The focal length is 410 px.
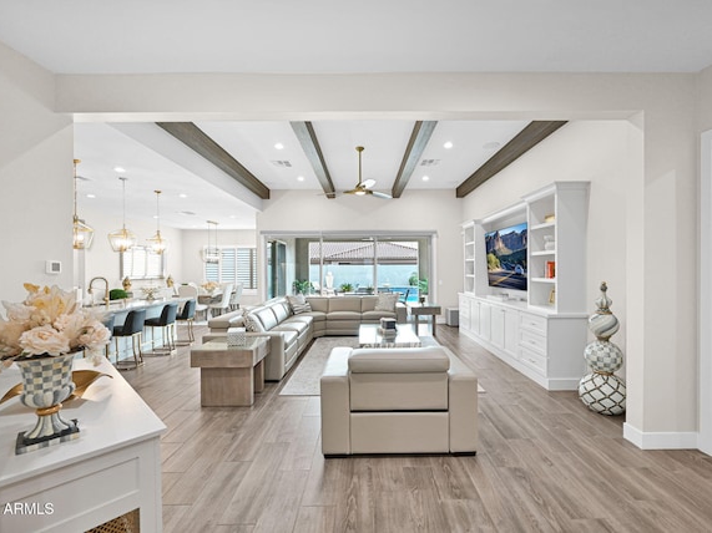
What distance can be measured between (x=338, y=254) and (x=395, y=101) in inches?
263

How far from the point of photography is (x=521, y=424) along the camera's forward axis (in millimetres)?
3576

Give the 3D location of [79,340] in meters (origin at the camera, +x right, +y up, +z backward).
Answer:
(-0.96, -0.26, -1.45)

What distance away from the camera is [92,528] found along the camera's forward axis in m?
1.42

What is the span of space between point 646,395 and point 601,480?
34.0 inches

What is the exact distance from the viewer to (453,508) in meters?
2.36

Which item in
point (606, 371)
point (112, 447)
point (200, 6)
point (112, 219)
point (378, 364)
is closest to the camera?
point (112, 447)

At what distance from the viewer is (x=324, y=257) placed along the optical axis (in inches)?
381

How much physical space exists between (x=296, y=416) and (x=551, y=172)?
421cm

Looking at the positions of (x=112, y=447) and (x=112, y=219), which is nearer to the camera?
(x=112, y=447)

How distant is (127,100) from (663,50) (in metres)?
3.81

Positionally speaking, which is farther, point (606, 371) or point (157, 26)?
point (606, 371)

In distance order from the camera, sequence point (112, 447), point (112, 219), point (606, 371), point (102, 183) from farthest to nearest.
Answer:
point (112, 219) → point (102, 183) → point (606, 371) → point (112, 447)

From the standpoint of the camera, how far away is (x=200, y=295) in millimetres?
10679

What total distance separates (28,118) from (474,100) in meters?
3.16

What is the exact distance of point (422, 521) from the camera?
2.25m

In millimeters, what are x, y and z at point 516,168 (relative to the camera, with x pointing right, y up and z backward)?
(2434, 1480, -6202)

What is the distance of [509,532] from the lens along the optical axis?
2.14 m

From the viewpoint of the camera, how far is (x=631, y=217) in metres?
3.23

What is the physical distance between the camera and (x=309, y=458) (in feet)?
9.80

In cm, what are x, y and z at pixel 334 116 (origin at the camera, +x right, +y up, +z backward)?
(-16, 118, -324)

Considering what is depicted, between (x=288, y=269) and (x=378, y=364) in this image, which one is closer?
(x=378, y=364)

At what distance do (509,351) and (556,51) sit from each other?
3937 mm
